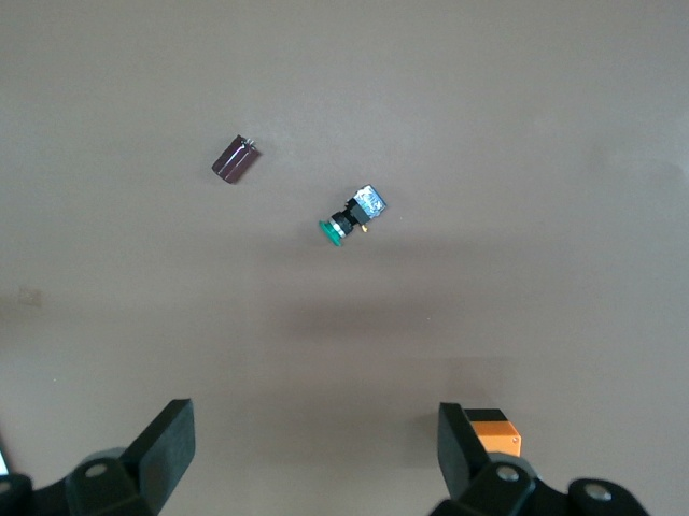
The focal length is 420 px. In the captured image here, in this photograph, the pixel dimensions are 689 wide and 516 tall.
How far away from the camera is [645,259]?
531 millimetres

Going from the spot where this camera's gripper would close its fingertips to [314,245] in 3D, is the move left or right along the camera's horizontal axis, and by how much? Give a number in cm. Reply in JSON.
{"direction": "left", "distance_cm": 2.9}

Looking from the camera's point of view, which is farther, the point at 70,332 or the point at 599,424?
the point at 599,424

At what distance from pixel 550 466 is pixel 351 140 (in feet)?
1.72

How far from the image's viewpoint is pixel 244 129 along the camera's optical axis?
0.49 metres

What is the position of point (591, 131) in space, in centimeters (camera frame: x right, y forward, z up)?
(29.6, 50.1, 15.6)

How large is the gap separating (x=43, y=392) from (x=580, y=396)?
72.4 centimetres

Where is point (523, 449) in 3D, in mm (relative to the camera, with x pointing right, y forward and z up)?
(247, 577, -266)

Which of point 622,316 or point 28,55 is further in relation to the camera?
point 622,316

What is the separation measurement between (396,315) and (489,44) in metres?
0.34

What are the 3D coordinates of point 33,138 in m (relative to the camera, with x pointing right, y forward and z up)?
(-0.374, 0.492, 0.145)

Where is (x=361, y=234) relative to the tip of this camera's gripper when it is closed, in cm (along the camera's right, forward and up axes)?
(2.8, 35.5, 9.1)

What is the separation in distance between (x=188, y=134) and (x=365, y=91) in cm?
21.6

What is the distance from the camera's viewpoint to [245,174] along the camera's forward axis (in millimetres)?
503

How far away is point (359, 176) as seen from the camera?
0.51 m

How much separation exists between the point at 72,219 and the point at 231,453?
14.53 inches

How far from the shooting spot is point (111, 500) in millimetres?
97

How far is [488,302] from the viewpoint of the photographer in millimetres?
538

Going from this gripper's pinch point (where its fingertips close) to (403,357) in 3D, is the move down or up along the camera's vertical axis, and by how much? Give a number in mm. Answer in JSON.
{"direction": "down", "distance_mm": 69}

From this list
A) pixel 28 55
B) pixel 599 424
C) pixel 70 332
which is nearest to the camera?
pixel 28 55

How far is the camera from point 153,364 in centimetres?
54.6

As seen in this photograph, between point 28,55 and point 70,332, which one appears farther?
point 70,332

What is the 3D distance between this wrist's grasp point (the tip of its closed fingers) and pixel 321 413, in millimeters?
426

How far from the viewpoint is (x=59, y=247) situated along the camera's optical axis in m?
0.52

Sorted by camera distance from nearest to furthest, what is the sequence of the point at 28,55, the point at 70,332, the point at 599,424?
1. the point at 28,55
2. the point at 70,332
3. the point at 599,424

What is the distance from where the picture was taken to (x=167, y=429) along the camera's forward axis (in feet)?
0.42

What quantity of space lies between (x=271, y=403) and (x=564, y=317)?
0.40 metres
